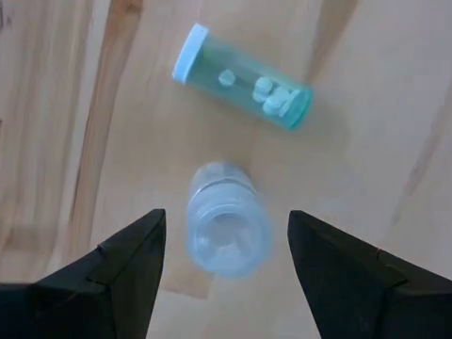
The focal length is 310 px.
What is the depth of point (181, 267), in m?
0.180
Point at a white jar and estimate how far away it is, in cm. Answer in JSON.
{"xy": [229, 239], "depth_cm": 11.3}
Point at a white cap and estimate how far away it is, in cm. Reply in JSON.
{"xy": [198, 34], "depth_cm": 13.0}
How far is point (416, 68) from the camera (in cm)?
15.5
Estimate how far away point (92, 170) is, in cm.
16.6
